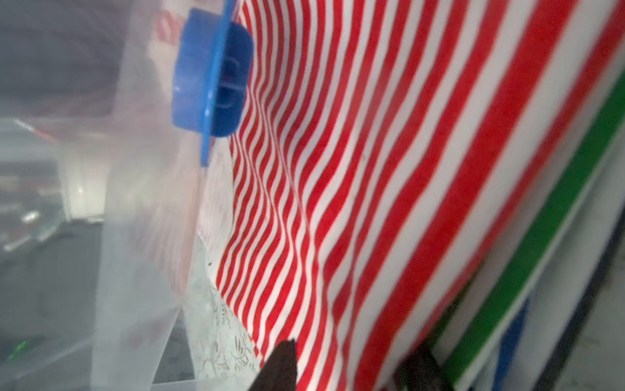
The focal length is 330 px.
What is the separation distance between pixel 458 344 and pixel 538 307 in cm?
2.4

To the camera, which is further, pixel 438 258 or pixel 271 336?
pixel 271 336

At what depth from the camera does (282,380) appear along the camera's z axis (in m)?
0.08

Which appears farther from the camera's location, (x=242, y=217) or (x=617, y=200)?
(x=242, y=217)

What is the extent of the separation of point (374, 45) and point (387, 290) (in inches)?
2.97

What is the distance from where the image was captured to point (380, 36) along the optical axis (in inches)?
4.00

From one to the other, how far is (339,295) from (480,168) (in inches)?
2.79

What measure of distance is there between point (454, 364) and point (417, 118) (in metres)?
0.07

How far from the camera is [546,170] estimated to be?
73 millimetres

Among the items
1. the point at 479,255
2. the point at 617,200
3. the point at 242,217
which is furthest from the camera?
the point at 242,217

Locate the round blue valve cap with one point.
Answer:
(209,70)

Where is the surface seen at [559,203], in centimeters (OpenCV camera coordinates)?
(6.0, 0.2, 7.2)

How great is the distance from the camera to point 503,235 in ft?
0.27

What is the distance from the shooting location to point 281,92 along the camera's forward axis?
0.15m

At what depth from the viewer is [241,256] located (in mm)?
199

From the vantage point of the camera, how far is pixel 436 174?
0.09 metres

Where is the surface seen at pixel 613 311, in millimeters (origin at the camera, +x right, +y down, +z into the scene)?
(68, 25, 67)

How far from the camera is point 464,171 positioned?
0.08m
